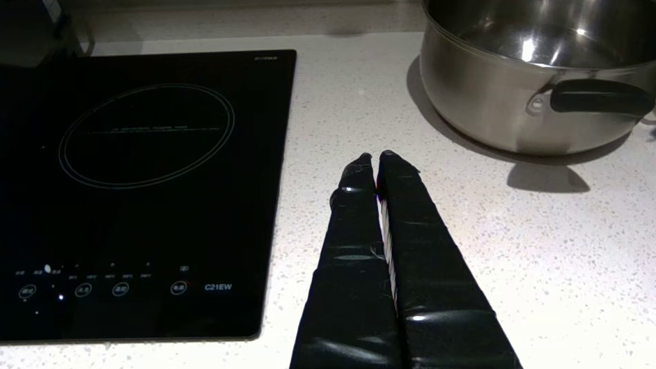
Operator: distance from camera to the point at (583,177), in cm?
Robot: 42
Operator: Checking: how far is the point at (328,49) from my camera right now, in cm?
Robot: 62
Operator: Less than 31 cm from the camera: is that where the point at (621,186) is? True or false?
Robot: False.
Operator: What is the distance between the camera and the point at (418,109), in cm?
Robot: 52
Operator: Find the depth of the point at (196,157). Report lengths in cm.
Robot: 47
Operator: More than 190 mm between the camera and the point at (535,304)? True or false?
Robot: True.
